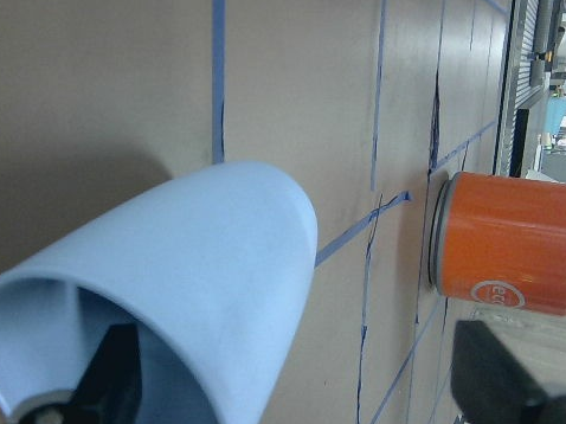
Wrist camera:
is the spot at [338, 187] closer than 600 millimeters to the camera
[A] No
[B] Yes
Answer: [B] Yes
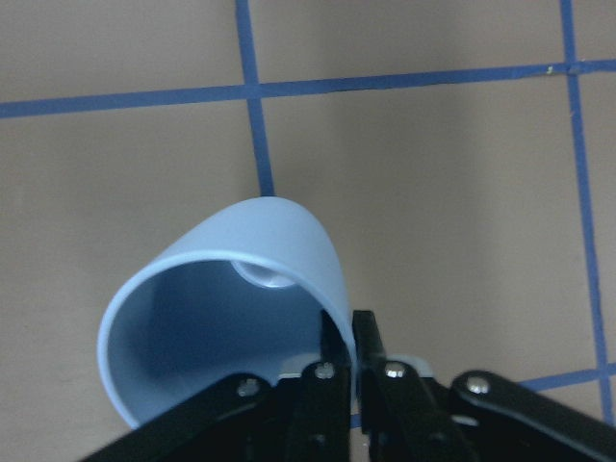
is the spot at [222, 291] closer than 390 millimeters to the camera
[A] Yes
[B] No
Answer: [A] Yes
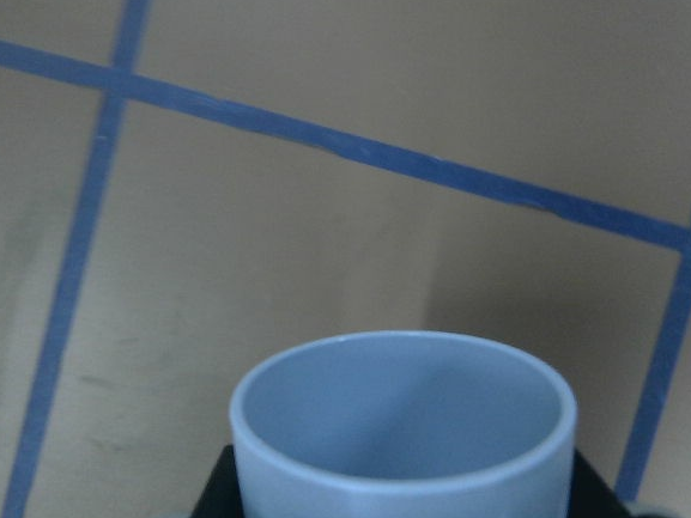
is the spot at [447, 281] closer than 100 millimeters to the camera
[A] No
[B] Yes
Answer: [A] No
